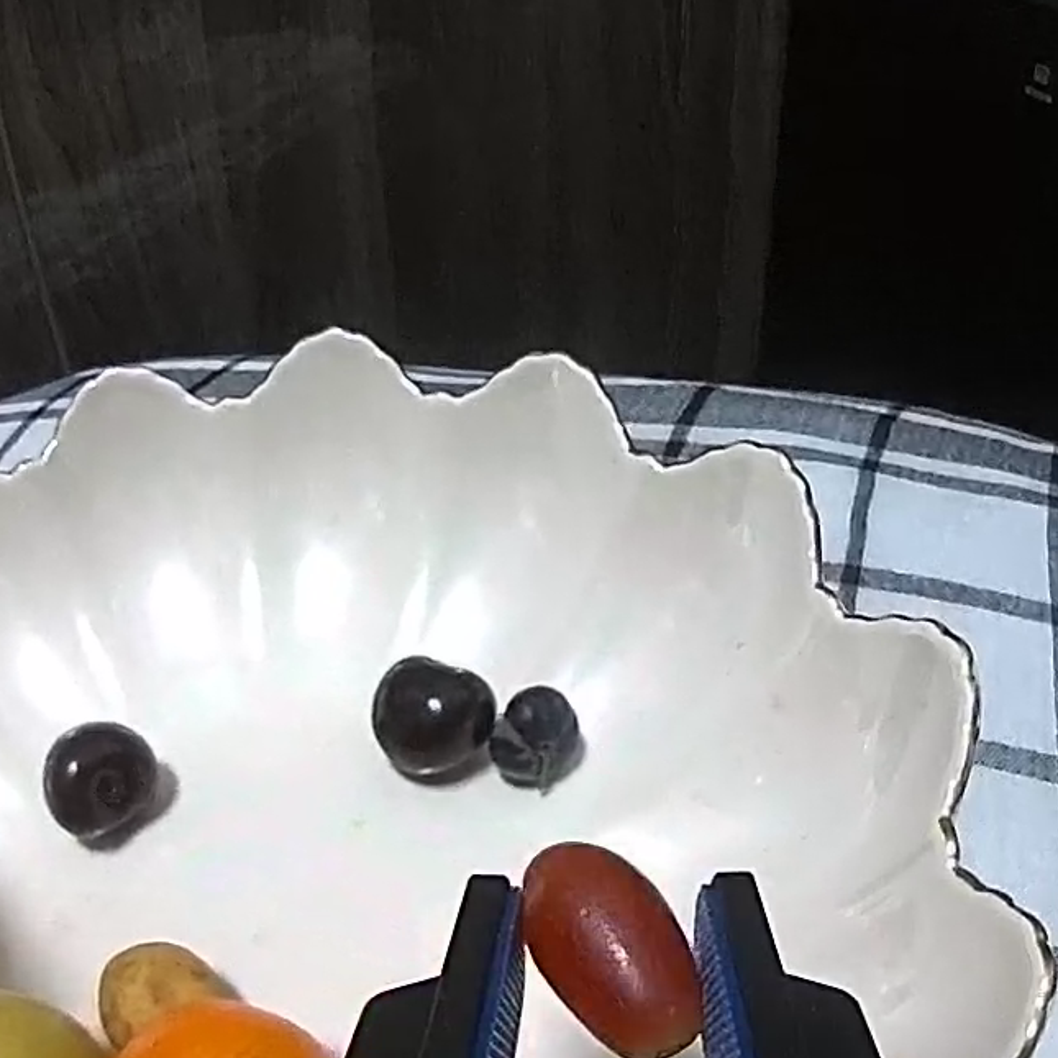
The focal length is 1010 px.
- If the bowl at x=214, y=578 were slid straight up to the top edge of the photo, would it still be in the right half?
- No
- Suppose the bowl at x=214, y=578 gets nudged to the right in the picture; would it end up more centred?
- Yes
